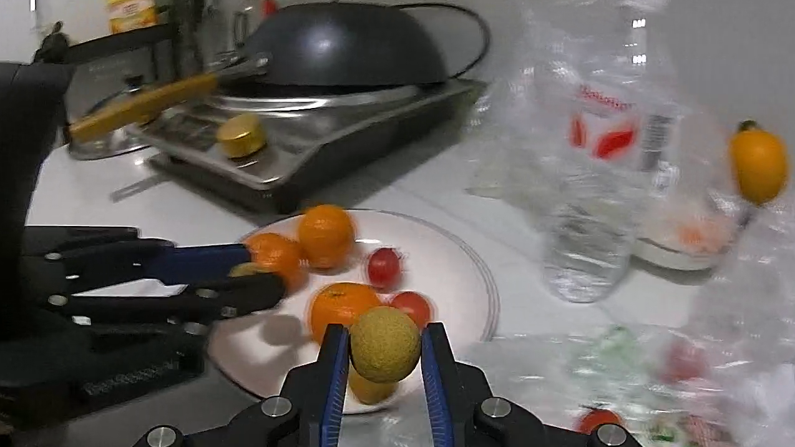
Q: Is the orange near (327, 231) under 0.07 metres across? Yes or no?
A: yes
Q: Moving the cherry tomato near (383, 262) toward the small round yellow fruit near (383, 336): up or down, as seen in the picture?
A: down
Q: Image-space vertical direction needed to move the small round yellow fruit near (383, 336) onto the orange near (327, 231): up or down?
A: up
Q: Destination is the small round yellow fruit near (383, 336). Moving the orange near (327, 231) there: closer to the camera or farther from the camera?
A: closer
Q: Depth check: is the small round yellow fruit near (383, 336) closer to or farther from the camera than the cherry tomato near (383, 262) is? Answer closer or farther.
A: closer
